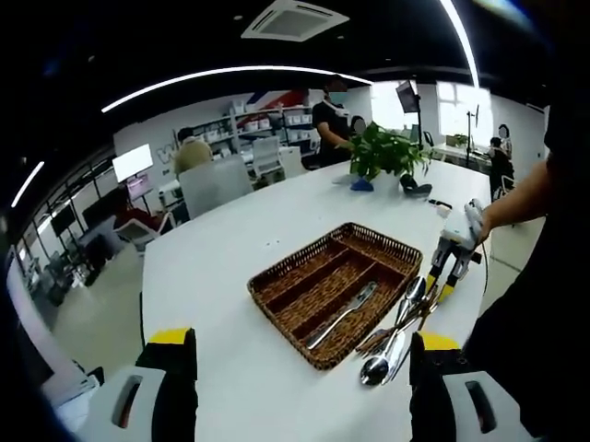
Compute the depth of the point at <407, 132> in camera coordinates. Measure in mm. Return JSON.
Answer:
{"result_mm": 4272}
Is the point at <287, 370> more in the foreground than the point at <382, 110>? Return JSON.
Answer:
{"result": true}
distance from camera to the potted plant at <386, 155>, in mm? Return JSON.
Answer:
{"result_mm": 686}
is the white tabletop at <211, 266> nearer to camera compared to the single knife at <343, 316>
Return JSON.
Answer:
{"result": false}
